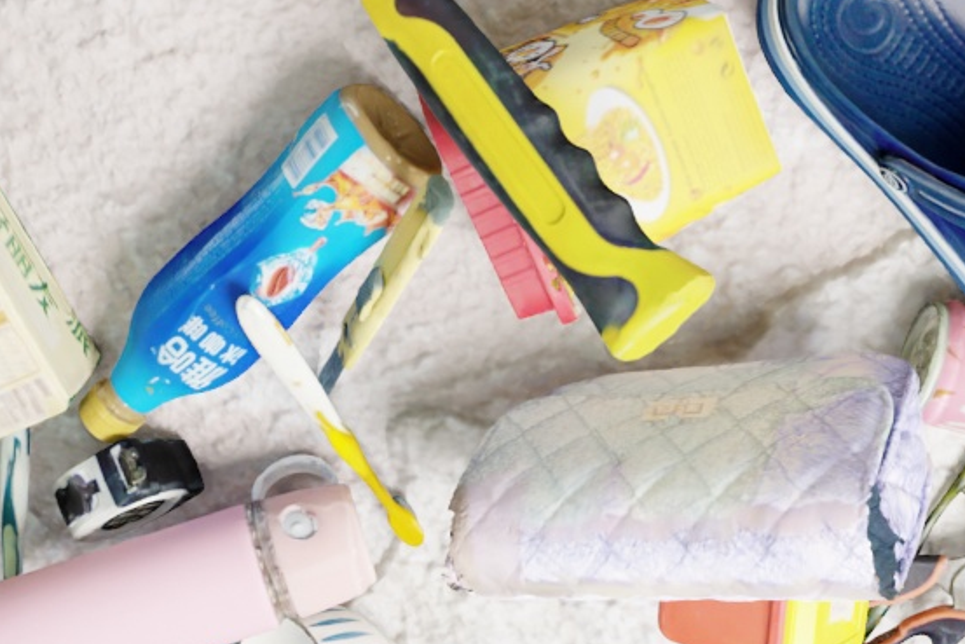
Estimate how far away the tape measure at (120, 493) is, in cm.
81.7
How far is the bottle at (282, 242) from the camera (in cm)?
75.5
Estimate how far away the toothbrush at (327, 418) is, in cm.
77.4
